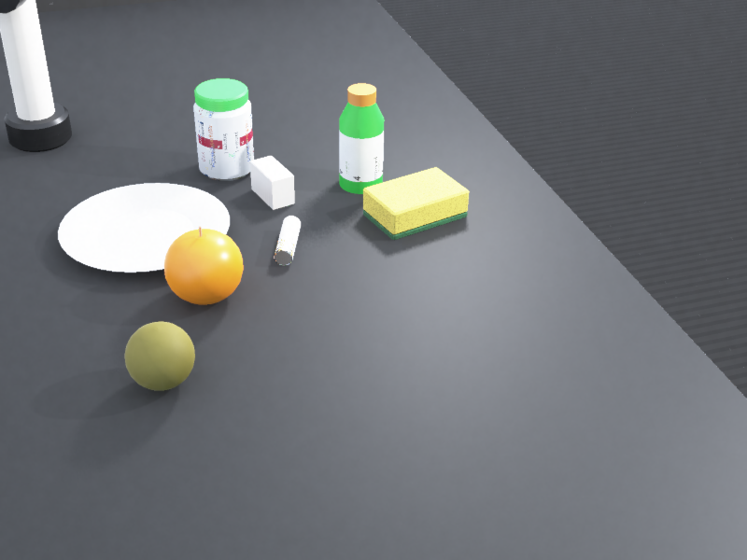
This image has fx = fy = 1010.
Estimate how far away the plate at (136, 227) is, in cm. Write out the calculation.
Physical size ~ 17.0 cm
Opposite edges: (58, 234), (229, 220)
Size in the image = sqrt((229 - 58)**2 + (234 - 220)**2) = 172 px
Depth = focal length * physical size / size in the image = 1010 * 17.0 / 172 = 99.8 cm
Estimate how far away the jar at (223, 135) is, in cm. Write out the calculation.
Physical size ~ 11.1 cm
Opposite edges: (220, 78), (227, 180)
Size in the image = sqrt((227 - 220)**2 + (180 - 78)**2) = 102 px
Depth = focal length * physical size / size in the image = 1010 * 11.1 / 102 = 109.9 cm
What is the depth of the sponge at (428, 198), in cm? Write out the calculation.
Physical size ~ 10.6 cm
Opposite edges: (367, 217), (464, 188)
Size in the image = sqrt((464 - 367)**2 + (217 - 188)**2) = 101 px
Depth = focal length * physical size / size in the image = 1010 * 10.6 / 101 = 106.0 cm
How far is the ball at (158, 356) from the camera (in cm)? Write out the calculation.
Physical size ~ 5.5 cm
Opposite edges: (135, 380), (184, 331)
Size in the image = sqrt((184 - 135)**2 + (380 - 331)**2) = 69 px
Depth = focal length * physical size / size in the image = 1010 * 5.5 / 69 = 80.5 cm
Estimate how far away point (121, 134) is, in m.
1.22
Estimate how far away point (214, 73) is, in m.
1.37
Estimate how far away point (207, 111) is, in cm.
108.3
